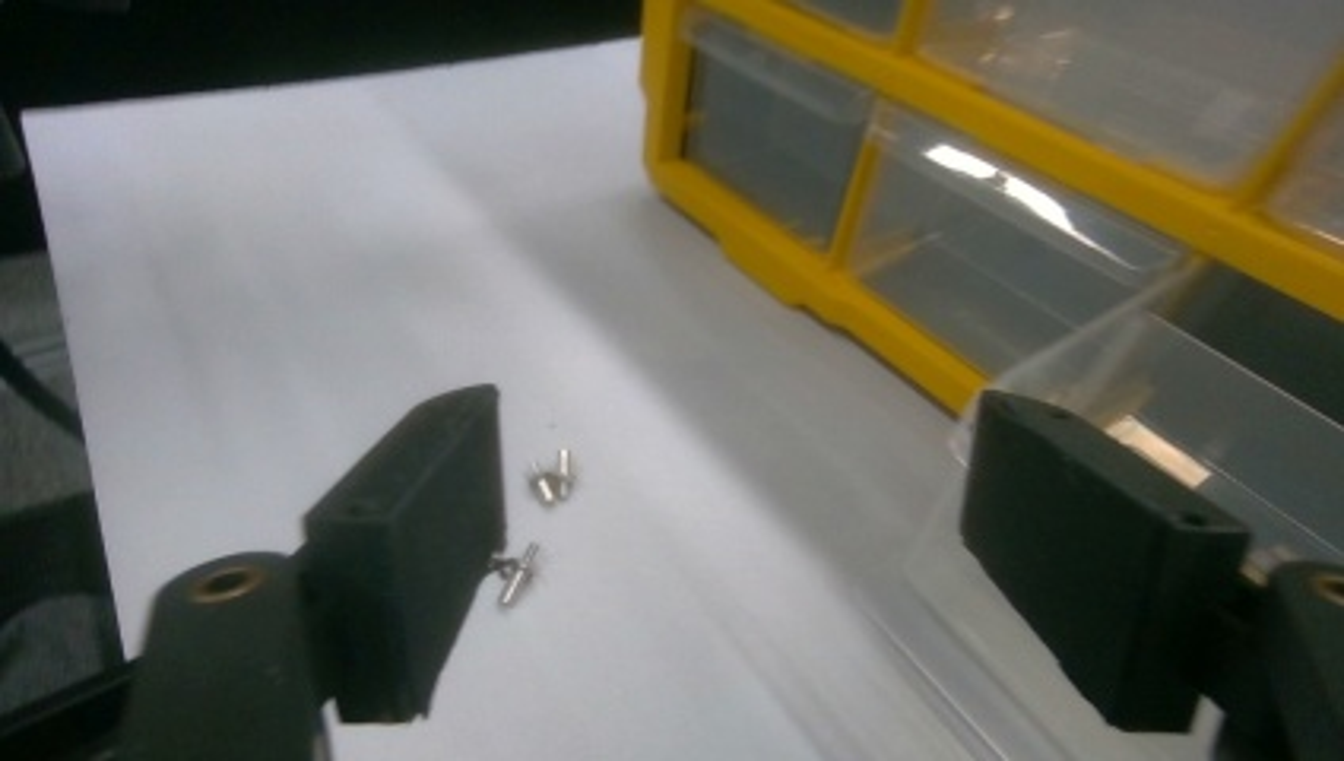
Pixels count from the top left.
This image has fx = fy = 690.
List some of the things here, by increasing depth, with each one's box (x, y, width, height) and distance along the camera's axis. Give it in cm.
- clear plastic drawer: [862, 282, 482, 479], 18.6 cm
- clear plastic drawer: [922, 0, 422, 184], 19.1 cm
- small silver screw: [491, 542, 48, 67], 21.9 cm
- yellow drawer organizer: [640, 0, 704, 409], 23.8 cm
- clear plastic drawer: [850, 108, 332, 266], 26.0 cm
- clear plastic drawer: [685, 13, 187, 237], 32.4 cm

